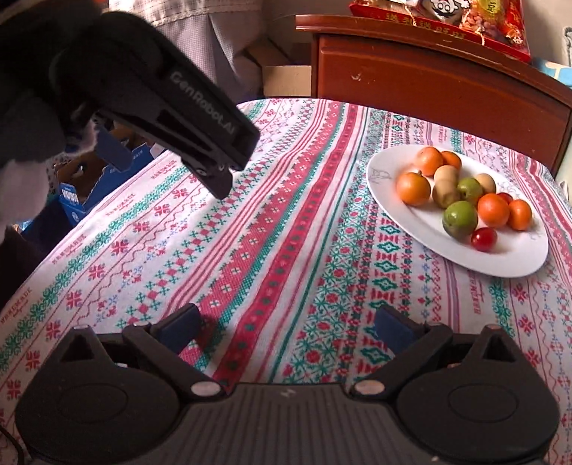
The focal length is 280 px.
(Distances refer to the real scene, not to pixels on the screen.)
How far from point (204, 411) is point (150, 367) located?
0.092 ft

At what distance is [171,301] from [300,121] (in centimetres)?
32.3

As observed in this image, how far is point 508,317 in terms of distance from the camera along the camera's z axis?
0.143 m

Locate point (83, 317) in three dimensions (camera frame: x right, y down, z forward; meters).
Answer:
(-0.136, 0.055, 0.144)

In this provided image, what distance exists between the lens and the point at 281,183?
267 mm

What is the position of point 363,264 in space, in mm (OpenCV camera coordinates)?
(54, 22, 188)

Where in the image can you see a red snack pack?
(441,12)

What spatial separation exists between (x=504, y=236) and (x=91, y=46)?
1.005 feet

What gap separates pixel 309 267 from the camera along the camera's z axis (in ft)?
0.610

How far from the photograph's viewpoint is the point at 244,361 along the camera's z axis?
0.134 m

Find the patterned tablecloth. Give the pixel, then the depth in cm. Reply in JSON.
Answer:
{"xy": [253, 233], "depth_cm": 21.1}

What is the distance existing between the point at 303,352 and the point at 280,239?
9.0 centimetres

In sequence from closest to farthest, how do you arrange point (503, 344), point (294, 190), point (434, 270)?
point (503, 344), point (434, 270), point (294, 190)

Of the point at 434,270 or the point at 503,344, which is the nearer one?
the point at 503,344

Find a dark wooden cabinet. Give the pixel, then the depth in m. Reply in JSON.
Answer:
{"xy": [441, 75], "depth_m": 0.312}

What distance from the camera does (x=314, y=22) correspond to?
0.324 meters

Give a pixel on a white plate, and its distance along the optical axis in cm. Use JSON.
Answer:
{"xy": [515, 258], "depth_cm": 17.3}

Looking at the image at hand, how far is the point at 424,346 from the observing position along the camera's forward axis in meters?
0.071

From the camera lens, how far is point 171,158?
30.9cm

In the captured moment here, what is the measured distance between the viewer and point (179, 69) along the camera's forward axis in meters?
0.077

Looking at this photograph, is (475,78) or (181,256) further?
(475,78)
